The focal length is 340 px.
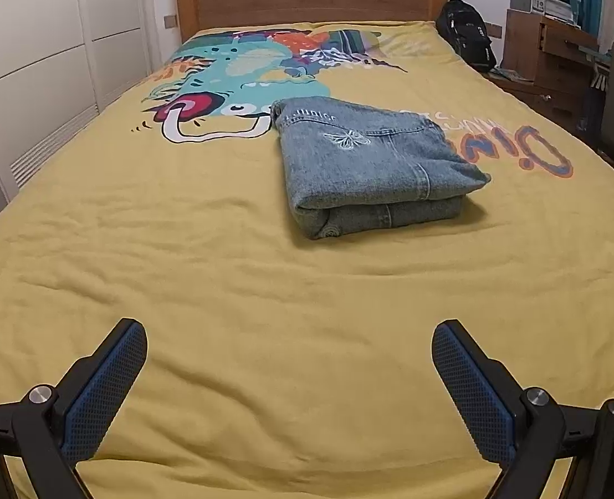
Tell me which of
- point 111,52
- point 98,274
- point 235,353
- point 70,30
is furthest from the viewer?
point 111,52

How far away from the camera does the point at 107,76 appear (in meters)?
1.29

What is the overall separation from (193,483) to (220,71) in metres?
1.22

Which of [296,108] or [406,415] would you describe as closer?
[406,415]

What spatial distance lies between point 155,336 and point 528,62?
6.971 ft

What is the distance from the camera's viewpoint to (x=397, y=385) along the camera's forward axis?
10.12 inches

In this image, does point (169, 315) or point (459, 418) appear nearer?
point (459, 418)

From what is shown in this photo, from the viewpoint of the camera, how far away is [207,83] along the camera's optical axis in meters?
0.93

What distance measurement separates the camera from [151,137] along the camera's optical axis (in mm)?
643

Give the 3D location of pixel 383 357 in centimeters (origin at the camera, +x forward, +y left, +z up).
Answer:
(27.6, -6.5, -9.2)

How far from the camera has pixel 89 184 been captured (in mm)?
505

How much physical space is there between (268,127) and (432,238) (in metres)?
0.40

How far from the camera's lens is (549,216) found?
40.3cm

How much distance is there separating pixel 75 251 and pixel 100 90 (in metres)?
1.33

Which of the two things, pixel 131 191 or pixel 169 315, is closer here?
pixel 169 315

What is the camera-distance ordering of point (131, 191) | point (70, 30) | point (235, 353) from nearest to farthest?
point (235, 353), point (131, 191), point (70, 30)

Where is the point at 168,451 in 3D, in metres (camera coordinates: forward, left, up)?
(0.215, 0.103, -0.160)

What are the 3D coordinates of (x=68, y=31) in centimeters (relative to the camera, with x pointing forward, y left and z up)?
(92.2, 97.2, 87.6)

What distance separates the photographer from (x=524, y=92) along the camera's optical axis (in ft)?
4.75

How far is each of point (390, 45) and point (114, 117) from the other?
46.82 inches

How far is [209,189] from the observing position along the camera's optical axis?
471 millimetres

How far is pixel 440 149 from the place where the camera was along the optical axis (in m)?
0.42

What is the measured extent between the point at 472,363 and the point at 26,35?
55.52 inches
